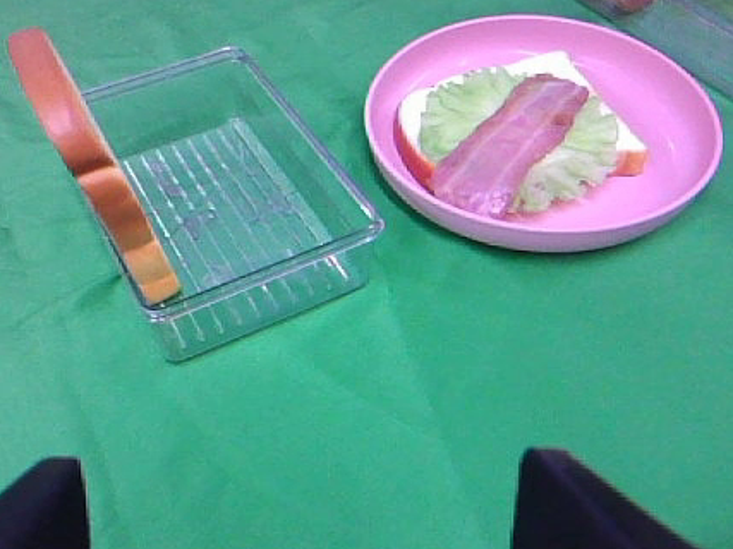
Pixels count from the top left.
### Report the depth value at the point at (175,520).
From where the picture was taken, the point at (175,520) is about 378 millimetres away.

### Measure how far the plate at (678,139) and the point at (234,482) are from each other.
The distance of the plate at (678,139) from the point at (234,482) is about 345 millimetres.

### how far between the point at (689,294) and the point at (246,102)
In the real scene, the point at (689,294) and the point at (246,102) are separated by 290 millimetres, point to point.

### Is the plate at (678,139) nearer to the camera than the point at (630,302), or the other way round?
Between the point at (630,302) and the plate at (678,139), the one closer to the camera is the point at (630,302).

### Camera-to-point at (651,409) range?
The range from the camera to the point at (651,409) is 427 millimetres.

